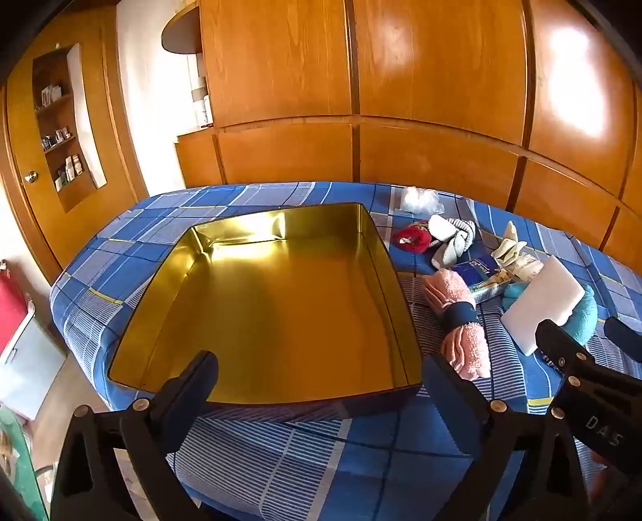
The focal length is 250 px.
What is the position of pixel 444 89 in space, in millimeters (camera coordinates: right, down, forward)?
(246, -372, 329)

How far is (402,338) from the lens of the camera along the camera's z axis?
206mm

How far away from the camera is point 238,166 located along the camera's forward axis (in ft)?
1.971

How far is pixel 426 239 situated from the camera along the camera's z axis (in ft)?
0.966

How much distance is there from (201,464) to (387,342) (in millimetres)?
205

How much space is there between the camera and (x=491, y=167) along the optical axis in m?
0.397

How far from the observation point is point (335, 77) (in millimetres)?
382

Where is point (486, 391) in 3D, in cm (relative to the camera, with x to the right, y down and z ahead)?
(15.5, 10.4, 17.3)

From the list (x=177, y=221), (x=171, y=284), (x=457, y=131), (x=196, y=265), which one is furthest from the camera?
(x=177, y=221)

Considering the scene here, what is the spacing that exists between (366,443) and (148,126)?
1.900 meters

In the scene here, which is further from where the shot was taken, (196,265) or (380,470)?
(196,265)

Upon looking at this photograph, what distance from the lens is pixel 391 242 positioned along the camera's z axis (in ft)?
1.128

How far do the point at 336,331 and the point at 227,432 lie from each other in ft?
0.472

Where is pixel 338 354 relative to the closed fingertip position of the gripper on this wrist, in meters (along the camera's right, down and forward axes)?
(0.018, 0.035, 0.093)

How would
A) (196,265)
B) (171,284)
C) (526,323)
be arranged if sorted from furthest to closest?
1. (196,265)
2. (171,284)
3. (526,323)

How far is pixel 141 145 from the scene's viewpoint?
48.06 inches

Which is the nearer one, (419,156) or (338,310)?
(338,310)

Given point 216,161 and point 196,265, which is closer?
point 196,265

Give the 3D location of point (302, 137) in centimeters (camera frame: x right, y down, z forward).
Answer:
(-3.8, -32.9, 50.2)

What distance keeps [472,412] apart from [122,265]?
21.50 inches

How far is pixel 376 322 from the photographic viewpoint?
9.75 inches

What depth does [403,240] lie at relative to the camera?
316 millimetres

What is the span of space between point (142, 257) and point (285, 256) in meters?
0.297

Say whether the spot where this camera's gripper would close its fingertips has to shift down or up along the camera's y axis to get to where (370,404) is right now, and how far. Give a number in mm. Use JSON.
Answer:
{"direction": "down", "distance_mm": 52}

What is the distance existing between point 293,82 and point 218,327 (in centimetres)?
51.2

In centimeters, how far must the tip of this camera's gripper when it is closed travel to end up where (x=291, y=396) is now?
9.4

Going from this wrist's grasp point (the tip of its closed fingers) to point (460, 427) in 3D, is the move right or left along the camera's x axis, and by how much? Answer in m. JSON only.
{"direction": "right", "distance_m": 0.050}
